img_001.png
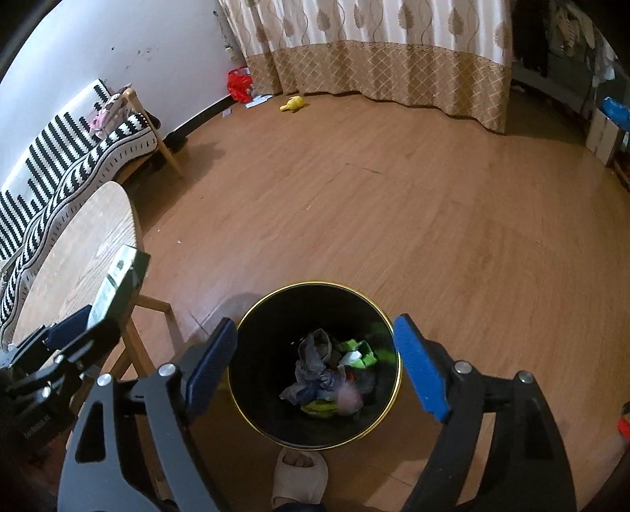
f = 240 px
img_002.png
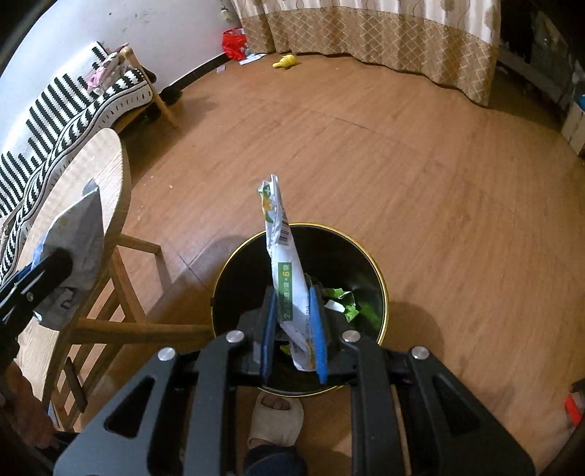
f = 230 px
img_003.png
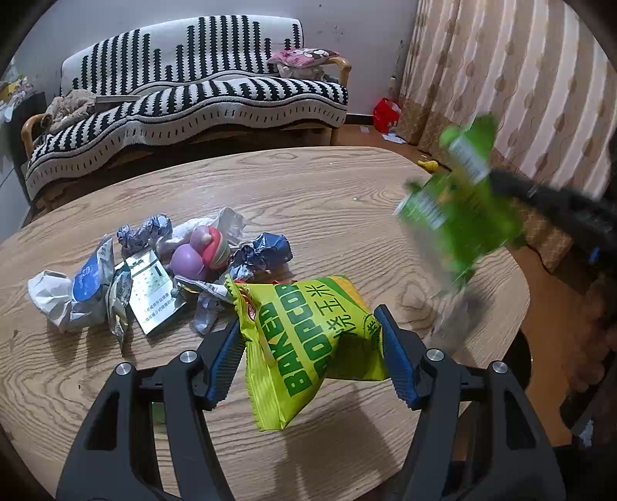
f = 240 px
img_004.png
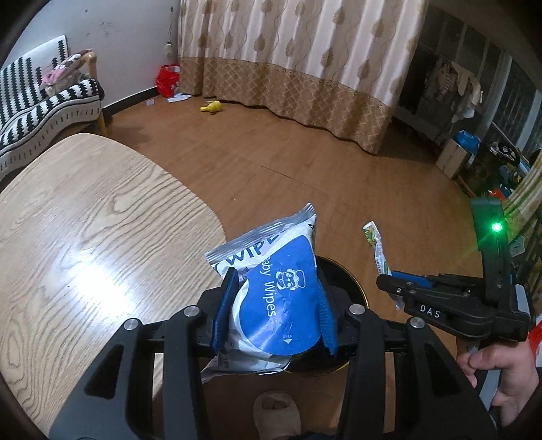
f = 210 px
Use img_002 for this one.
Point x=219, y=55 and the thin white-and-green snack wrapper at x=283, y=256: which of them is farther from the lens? Point x=219, y=55 is more distant.
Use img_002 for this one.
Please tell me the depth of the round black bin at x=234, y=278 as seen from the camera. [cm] Its depth is about 34.6 cm.
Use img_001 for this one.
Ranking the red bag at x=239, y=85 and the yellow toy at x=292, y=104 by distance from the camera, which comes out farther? The red bag is deeper.
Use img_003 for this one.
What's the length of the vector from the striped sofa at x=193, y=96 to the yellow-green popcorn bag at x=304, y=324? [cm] About 101.5 cm.
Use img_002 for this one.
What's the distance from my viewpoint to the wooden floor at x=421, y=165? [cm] 63.7 cm, roughly.
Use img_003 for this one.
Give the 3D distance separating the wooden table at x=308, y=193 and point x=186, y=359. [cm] 32.7 cm or so.
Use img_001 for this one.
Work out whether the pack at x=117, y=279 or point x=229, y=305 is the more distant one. Point x=229, y=305 is more distant.
